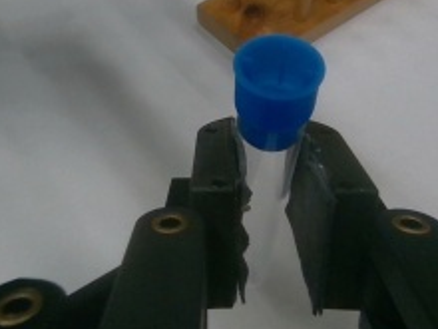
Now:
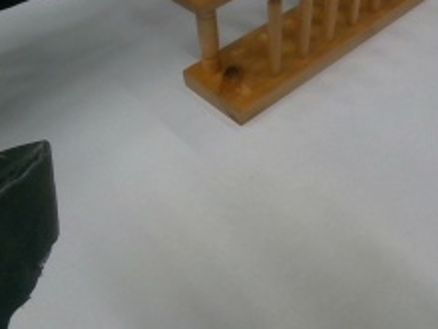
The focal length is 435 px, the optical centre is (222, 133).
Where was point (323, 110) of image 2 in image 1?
[352, 64]
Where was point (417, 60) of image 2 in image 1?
out of view
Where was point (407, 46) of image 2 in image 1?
out of view
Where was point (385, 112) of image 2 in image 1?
[420, 72]
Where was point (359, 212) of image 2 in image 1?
[388, 183]
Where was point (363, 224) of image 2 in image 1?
[392, 197]
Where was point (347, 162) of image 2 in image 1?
[376, 126]
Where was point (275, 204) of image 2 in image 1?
hidden
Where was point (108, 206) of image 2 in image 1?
[108, 155]
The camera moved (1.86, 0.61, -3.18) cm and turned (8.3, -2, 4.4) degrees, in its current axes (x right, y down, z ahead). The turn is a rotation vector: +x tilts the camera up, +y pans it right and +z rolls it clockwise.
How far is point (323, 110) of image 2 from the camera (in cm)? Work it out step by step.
Same point in image 1: (352, 64)
Lens distortion: small
Corrected for the turn = (352, 64) rotated by (-8.3, 2, -4.4) degrees = (364, 117)
Disparity in x = 364 − 323 = 41 px
Pixels from centre = 364 − 222 = 142 px
Depth = (focal length × move right − pixels from centre × move ahead) / disparity = (435 × 1.86 − 142 × (-3.18)) / 41 = (809.1 − (-451.56)) / 41 = 1260.66 / 41 = 30.7 cm
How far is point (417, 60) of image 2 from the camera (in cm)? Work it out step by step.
Same point in image 1: out of view, so can't triangulate
Depth by eye ≈ 34.2 cm
